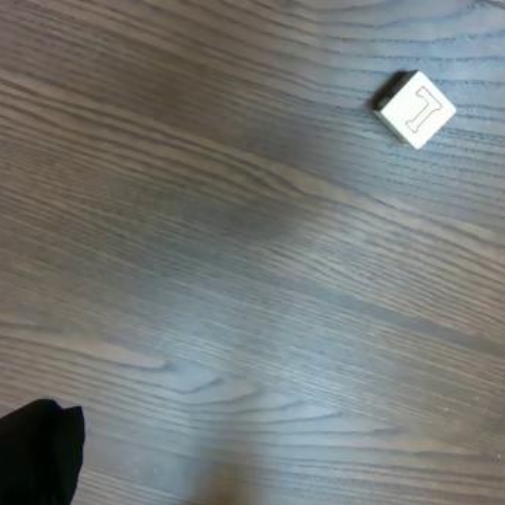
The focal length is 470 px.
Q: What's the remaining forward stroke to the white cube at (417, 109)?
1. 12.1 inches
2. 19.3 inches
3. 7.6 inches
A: 3
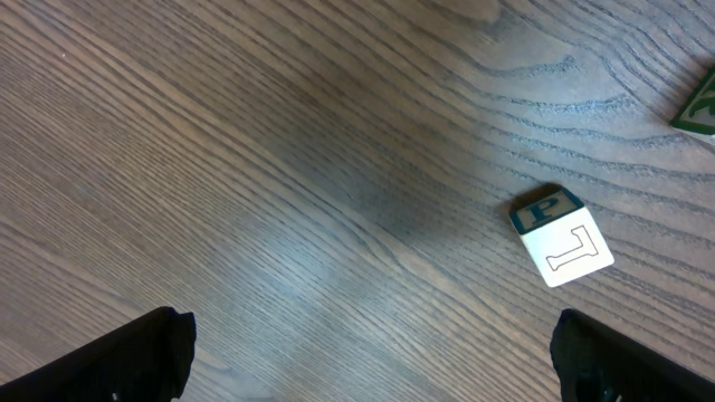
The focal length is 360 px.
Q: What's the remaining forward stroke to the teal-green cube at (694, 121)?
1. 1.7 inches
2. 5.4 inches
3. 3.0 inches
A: 3
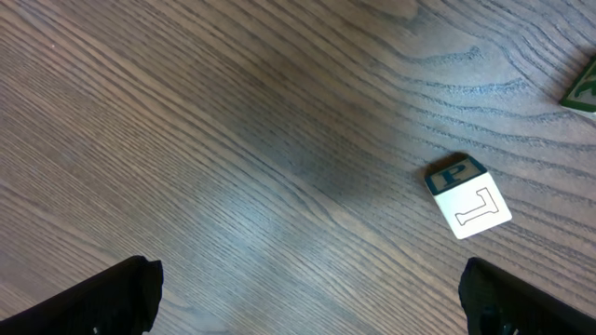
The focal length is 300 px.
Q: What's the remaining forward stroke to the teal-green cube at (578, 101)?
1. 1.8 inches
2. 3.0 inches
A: 2
